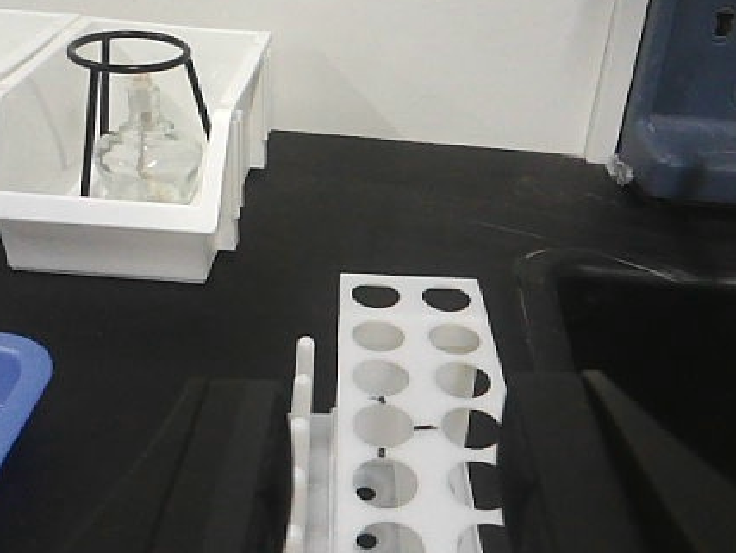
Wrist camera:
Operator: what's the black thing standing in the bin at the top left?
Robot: it's a tripod stand with a ring on top.
Operator: How much distance lies between the white rack at 404,426 and pixel 359,123, point to point? Report lengths in centimetres. Tell me briefly.
Robot: It's about 50.6 cm.
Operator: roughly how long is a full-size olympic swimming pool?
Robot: an olympic pool is 50 metres long.
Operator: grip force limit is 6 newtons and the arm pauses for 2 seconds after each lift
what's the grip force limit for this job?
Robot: 6 newtons
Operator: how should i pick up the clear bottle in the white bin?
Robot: gently and upright, it looks like glass
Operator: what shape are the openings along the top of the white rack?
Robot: round holes
